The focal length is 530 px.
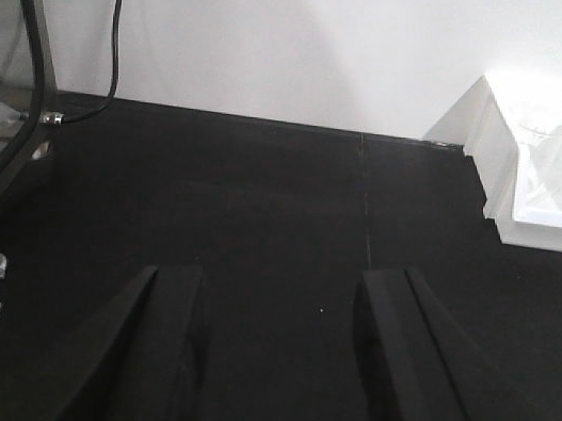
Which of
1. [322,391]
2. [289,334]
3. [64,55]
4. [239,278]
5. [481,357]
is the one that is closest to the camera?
[481,357]

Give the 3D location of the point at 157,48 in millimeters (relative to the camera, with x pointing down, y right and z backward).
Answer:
(-223, -170, -712)

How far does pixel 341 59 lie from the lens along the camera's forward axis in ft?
2.295

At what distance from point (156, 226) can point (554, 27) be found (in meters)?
0.541

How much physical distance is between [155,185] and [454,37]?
42.2cm

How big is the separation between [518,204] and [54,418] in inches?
22.07

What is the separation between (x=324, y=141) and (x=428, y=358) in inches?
25.95

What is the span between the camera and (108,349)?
8.3 cm

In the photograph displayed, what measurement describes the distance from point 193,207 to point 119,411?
535 mm

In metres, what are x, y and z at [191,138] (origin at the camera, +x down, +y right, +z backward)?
(-0.098, -0.121, -0.706)

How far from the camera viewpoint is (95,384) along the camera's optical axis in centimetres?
7.6

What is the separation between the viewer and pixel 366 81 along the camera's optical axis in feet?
2.350

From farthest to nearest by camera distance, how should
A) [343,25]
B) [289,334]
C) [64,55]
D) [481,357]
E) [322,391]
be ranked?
1. [64,55]
2. [343,25]
3. [289,334]
4. [322,391]
5. [481,357]

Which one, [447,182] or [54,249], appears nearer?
[54,249]

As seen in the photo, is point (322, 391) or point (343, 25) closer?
point (322, 391)

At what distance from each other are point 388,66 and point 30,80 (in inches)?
17.45

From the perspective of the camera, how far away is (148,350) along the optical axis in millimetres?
87

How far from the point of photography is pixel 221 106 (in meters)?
0.759

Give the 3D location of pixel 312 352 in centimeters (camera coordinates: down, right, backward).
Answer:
(12.4, 2.8, -47.5)

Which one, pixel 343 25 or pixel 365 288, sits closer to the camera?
pixel 365 288

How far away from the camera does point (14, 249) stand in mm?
529

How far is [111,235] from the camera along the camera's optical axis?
1.829ft

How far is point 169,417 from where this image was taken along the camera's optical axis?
74 millimetres
